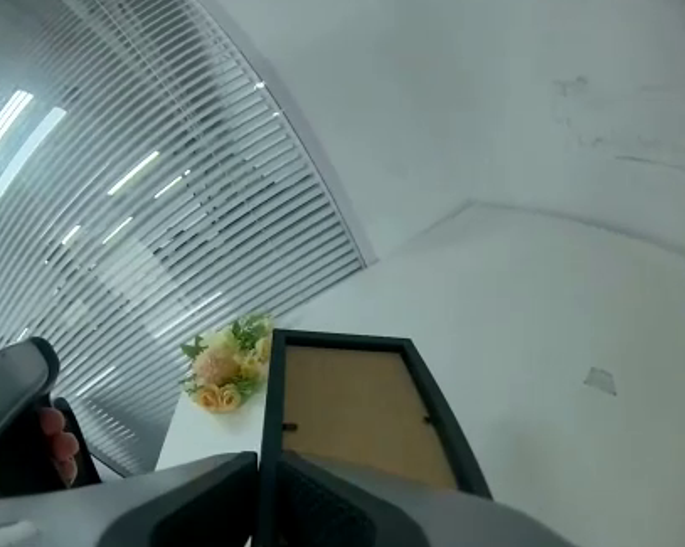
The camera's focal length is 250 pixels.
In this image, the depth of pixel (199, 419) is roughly 36.3 centimetres.
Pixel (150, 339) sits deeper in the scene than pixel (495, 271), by 12.0 centimetres.
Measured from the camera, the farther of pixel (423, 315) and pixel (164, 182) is pixel (164, 182).
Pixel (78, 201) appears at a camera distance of 38.5 centimetres.
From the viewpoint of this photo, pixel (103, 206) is 41.5 centimetres away.
